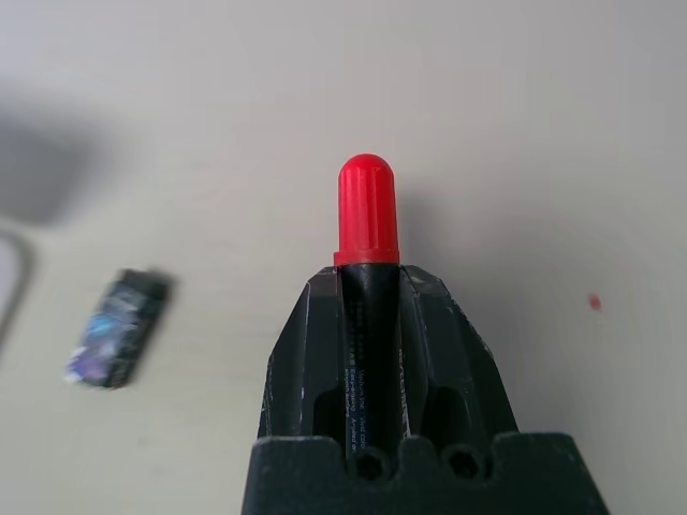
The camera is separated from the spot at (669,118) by 179 millimeters.
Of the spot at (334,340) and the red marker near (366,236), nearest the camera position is the spot at (334,340).
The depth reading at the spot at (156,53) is 202 millimeters.
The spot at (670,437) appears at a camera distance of 152 millimeters.
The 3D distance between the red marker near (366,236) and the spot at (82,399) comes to 137 millimeters.
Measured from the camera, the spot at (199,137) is 190 millimeters away.
